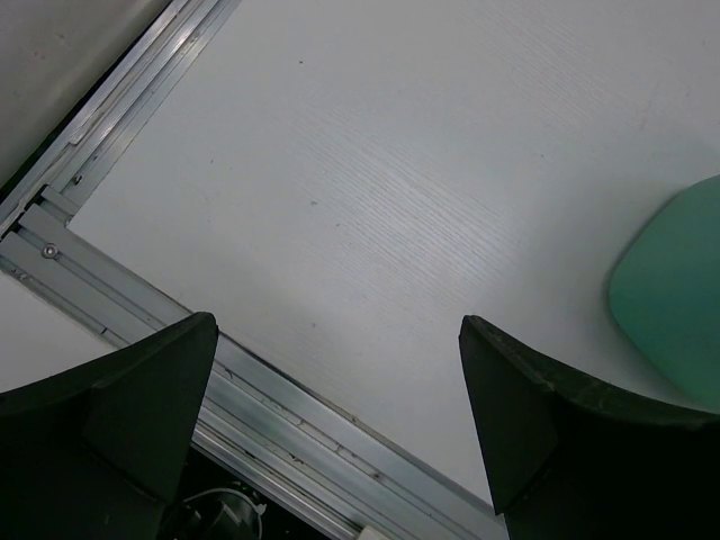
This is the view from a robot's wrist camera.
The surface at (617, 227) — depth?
41.3 cm

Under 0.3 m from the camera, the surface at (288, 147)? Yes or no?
no

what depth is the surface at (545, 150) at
41.1 cm

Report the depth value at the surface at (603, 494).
6.6 cm

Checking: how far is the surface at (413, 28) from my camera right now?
40.5 cm

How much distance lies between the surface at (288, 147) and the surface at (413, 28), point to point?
16.3 cm

